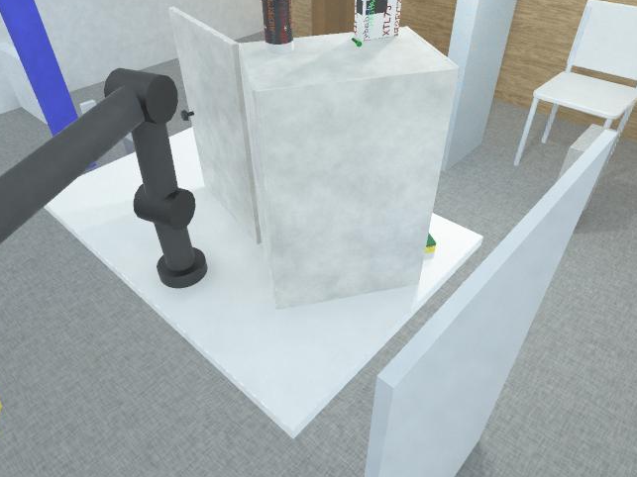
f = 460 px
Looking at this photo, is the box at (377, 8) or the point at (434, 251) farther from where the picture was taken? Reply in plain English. The point at (434, 251) lies farther out.
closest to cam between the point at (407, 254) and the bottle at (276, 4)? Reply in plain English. The bottle at (276, 4), by the look of it.
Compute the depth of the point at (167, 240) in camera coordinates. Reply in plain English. Around 0.933 m.
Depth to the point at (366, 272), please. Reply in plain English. Roughly 0.938 m.
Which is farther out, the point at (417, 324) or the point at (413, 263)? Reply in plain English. That's the point at (417, 324).
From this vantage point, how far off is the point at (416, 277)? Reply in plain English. 0.985 m.
